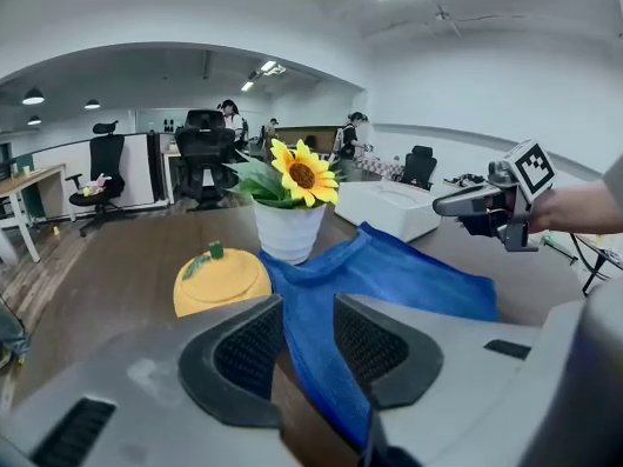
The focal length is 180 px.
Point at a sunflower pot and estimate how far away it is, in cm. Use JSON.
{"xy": [287, 233], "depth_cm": 22.5}
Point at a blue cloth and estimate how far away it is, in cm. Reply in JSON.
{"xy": [373, 265], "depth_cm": 26.2}
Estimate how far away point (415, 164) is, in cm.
253.4
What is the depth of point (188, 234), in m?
0.301
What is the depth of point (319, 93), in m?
4.099
